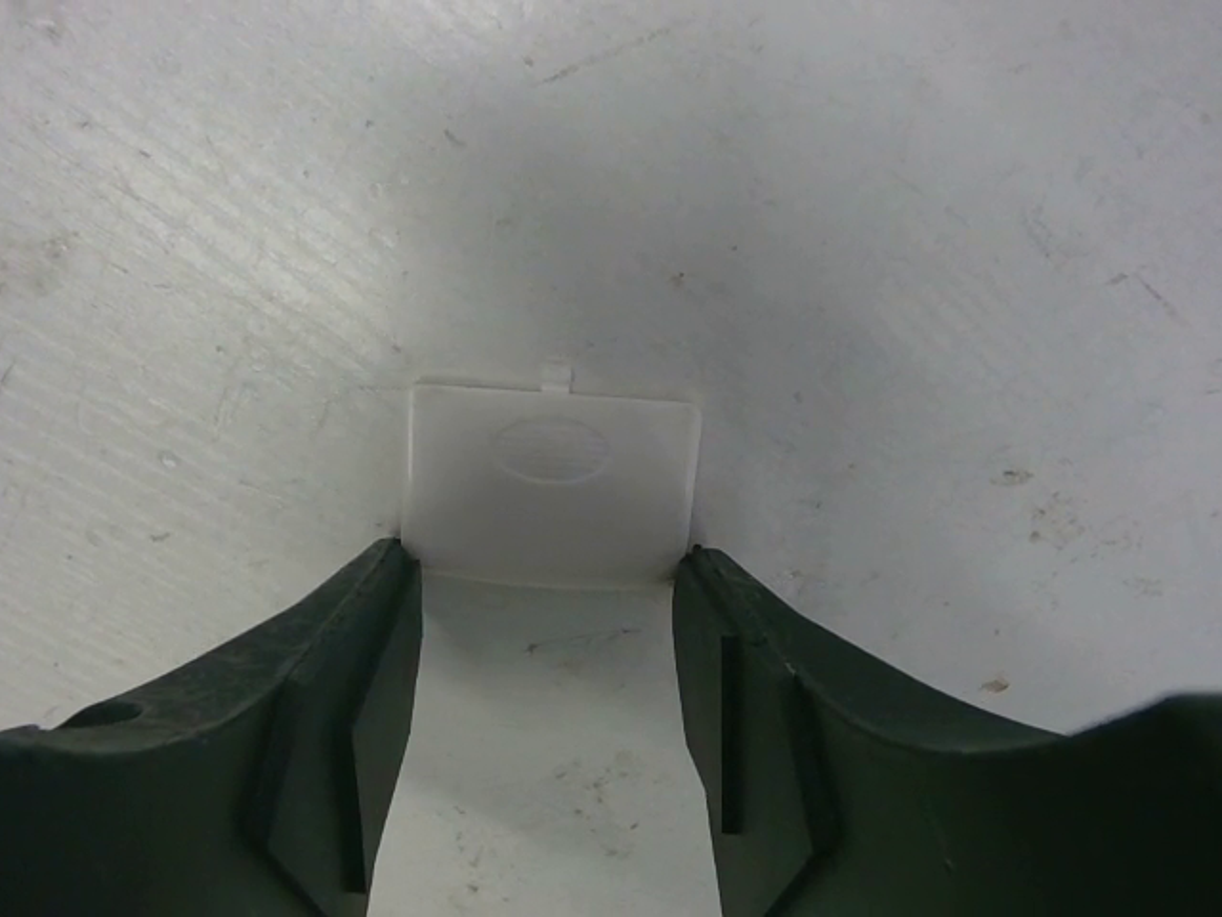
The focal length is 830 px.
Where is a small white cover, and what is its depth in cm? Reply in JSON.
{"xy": [548, 472], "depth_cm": 14.1}
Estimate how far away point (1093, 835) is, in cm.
4.2
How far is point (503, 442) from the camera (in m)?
0.14
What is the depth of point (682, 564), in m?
0.15
